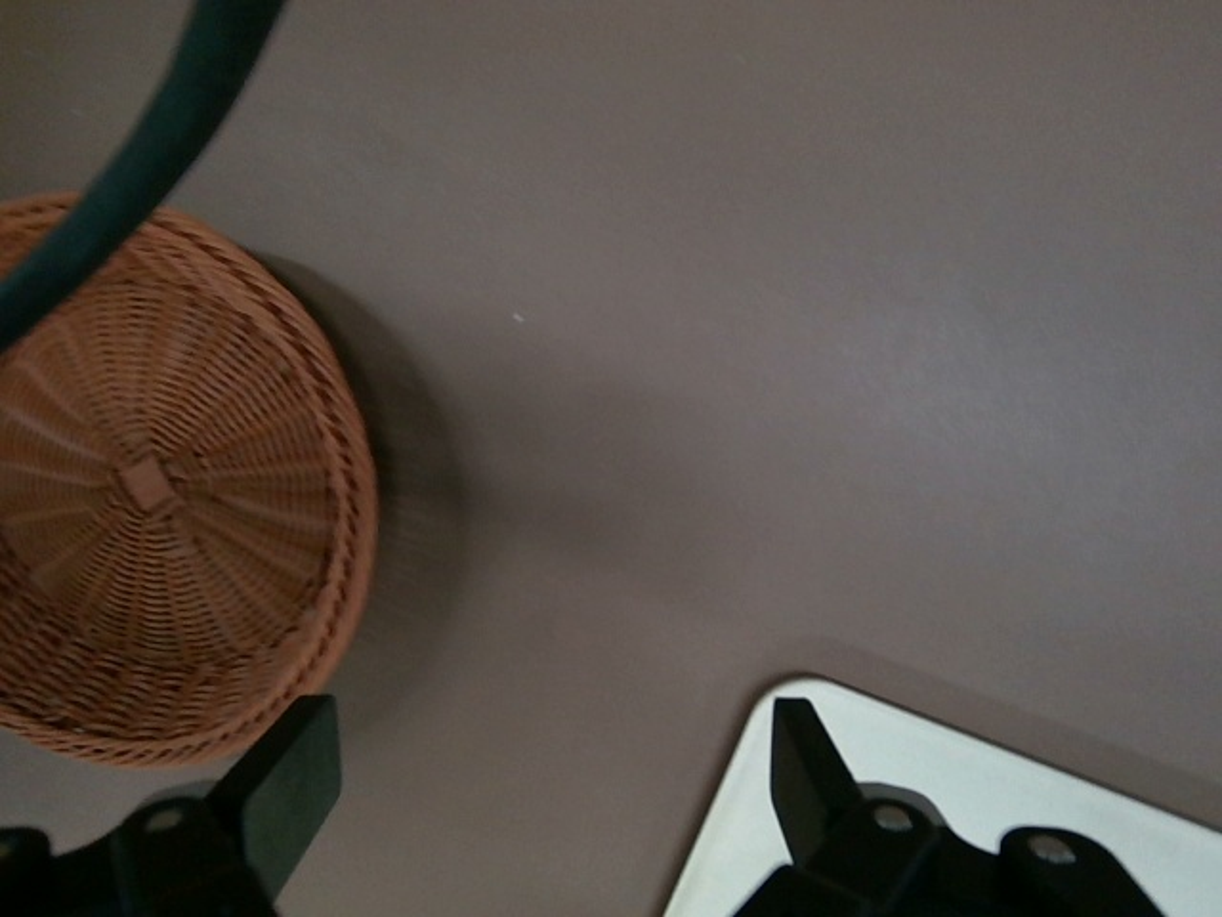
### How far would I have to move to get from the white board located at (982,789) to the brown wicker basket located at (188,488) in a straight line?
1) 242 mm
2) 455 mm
2) 455 mm

